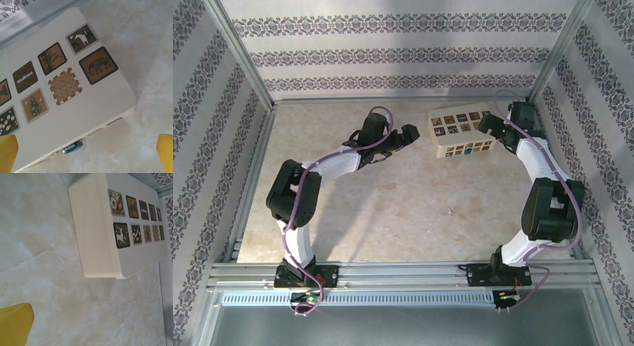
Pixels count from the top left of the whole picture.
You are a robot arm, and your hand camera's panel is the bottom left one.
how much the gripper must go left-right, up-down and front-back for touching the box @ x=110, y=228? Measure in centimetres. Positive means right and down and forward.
+0.8, -2.0, +14.0
